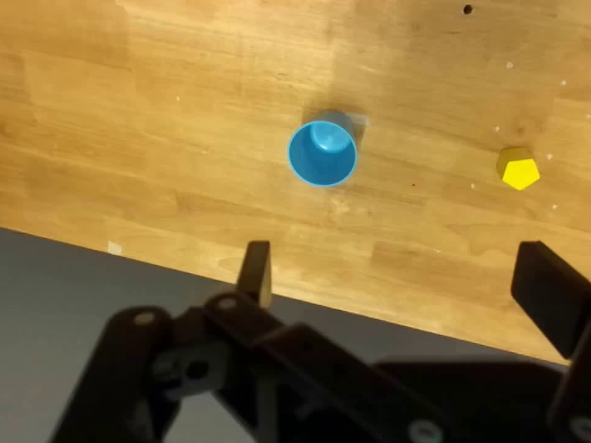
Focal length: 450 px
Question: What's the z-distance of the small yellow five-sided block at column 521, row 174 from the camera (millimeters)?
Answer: about 531 millimeters

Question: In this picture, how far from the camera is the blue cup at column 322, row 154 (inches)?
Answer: about 23 inches

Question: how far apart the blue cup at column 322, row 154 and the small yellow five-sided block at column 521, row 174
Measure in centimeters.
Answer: about 25 centimeters

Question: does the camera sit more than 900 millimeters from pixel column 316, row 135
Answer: no

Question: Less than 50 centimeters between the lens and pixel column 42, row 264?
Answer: no

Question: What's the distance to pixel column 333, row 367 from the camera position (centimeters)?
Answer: about 8 centimeters

